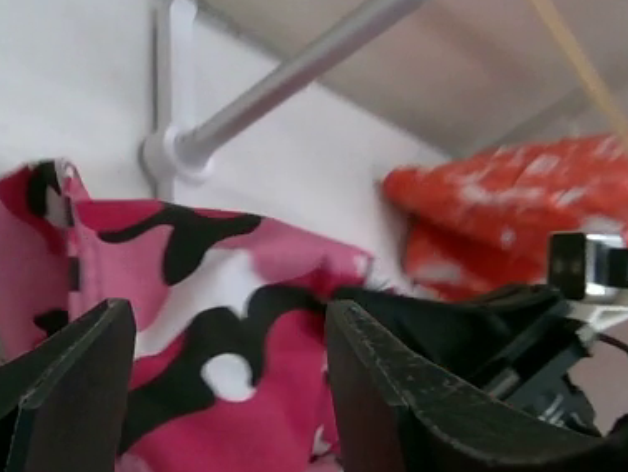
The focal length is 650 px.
I want the one farther from the camera, point 296,363 or point 92,175. Reply in plain English.
Measured from the camera, the farther of point 296,363 and point 92,175 is point 92,175.

What's the z-distance of point 112,321 from the camera? Reply in plain English.
Measured from the camera, point 112,321 is 12.5 centimetres away.

So how far is point 574,261 from point 2,339? Reply in plain English.
The 3D distance between point 574,261 and point 2,339 comes to 32.7 centimetres.

Using depth, how far is point 296,363 from point 381,318? Reply in plain English.
Point 296,363 and point 381,318 are 4.9 centimetres apart.

From this vantage point, how far off is point 574,261? Reply in plain English.
In camera coordinates, point 574,261 has a depth of 37.2 centimetres.

Depth reading at point 381,318? Reply in plain English.
Point 381,318 lies at roughly 32.9 centimetres from the camera.

how far away is point 120,203 from the camera in this shot
Reply in plain English.
The distance from the camera to point 120,203 is 33.4 centimetres.

